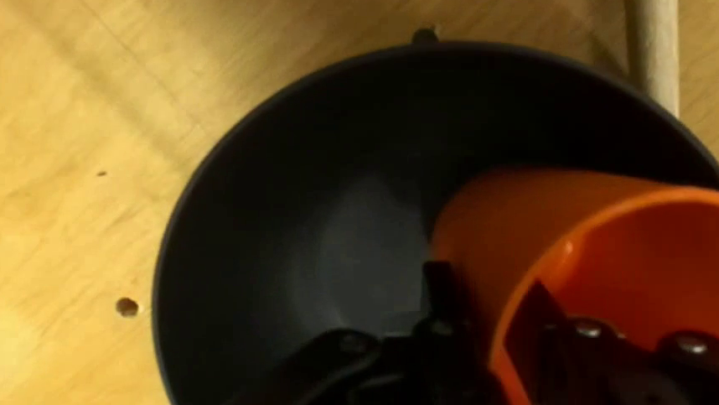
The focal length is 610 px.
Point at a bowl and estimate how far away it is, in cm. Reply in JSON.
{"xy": [266, 204], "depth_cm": 20.4}
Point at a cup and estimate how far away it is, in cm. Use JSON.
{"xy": [678, 263], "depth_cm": 18.4}
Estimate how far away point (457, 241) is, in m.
0.184
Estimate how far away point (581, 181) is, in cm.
15.6
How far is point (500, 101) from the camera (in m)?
0.188
